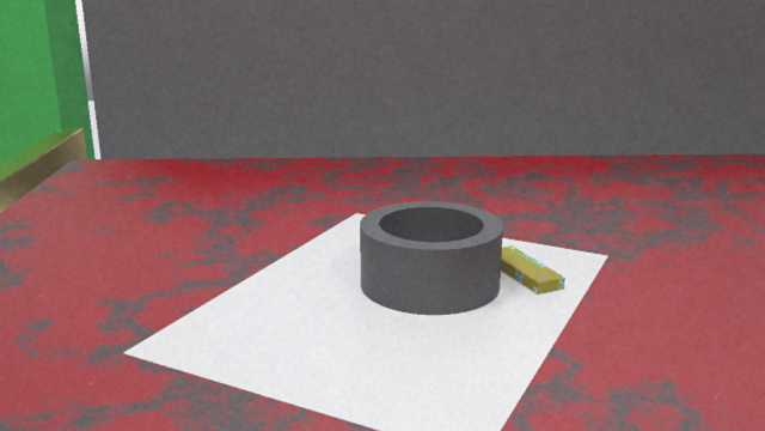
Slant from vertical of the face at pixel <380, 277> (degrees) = 0
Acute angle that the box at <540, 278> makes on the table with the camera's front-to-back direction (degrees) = 24
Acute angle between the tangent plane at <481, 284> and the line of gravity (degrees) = 0
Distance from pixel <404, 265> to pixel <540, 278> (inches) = 4.3
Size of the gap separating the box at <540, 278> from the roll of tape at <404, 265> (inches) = 0.4
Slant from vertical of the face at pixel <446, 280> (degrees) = 0
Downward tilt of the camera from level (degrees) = 19
